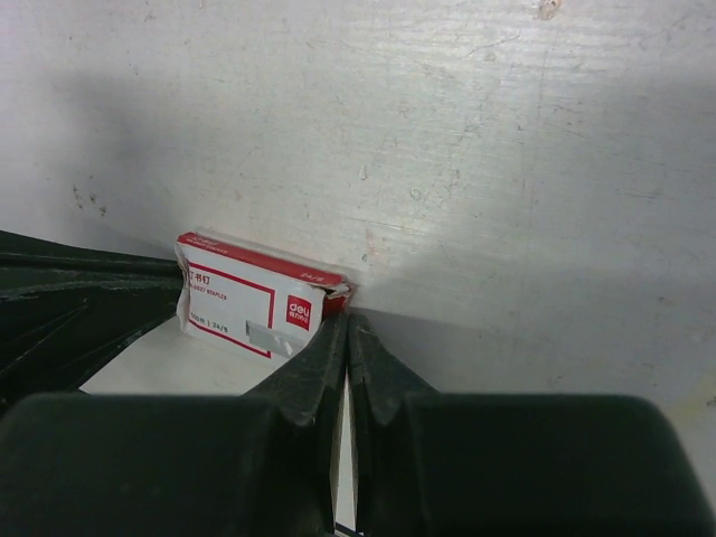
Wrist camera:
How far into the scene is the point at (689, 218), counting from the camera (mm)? 99 mm
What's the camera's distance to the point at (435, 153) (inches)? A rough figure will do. 5 in
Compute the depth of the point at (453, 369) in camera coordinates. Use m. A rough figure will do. 0.14 m
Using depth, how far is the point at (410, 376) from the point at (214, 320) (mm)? 100 mm
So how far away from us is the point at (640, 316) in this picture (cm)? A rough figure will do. 11 cm
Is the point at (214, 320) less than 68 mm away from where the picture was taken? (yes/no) no
